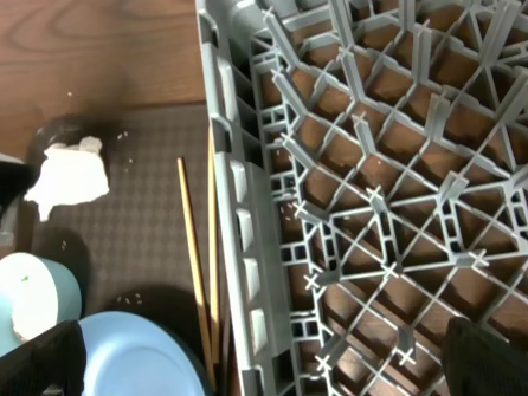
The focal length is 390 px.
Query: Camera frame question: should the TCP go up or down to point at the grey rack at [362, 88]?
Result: up
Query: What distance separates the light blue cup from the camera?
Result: around 427 millimeters
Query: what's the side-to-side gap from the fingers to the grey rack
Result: right: 80 millimeters
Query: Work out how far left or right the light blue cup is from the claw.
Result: left: 276 millimeters
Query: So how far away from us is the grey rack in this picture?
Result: around 326 millimeters
